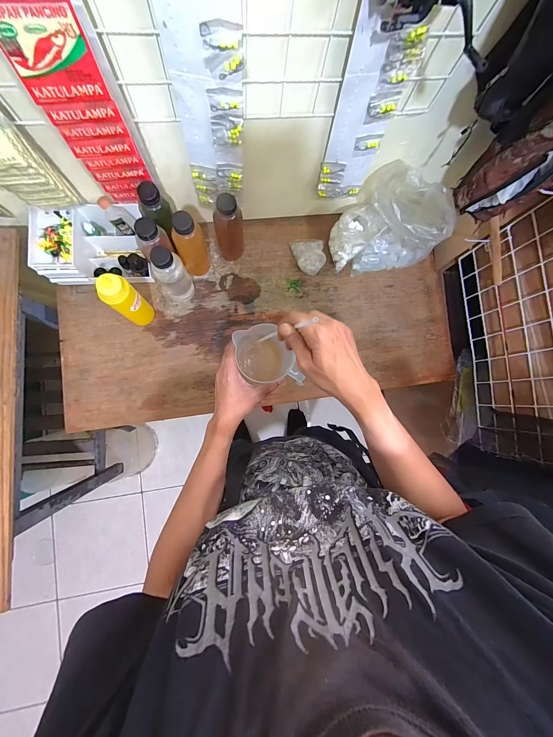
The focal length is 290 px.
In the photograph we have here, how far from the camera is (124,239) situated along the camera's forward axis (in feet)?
2.386

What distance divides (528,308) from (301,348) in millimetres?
601

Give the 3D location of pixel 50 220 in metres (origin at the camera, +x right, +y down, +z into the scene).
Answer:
(-0.494, -0.324, 0.635)

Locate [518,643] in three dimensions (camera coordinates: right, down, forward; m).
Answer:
(0.162, 0.184, 0.194)

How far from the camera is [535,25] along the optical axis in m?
0.341

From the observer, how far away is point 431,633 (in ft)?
0.667

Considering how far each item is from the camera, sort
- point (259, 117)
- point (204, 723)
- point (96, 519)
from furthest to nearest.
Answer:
point (96, 519), point (259, 117), point (204, 723)

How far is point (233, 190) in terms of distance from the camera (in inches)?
23.76

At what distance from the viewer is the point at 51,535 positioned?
4.286 ft

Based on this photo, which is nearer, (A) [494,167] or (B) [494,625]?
(B) [494,625]

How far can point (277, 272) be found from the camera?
771 mm

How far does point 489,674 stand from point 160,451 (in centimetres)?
141.9

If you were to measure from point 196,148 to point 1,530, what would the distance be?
82.0 cm

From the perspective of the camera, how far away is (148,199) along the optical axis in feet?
1.885

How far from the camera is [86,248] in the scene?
0.685 meters

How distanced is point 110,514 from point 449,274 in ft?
5.746

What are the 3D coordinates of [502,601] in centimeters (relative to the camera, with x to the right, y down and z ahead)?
(16.8, 17.3, 21.6)

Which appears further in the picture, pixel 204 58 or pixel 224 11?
pixel 204 58

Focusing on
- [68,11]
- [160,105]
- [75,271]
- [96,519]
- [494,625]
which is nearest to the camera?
[494,625]

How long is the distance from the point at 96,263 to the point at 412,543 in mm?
825

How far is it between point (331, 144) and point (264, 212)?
0.725 feet

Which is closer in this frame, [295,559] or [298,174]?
[295,559]

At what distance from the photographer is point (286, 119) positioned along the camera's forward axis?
51.7 centimetres
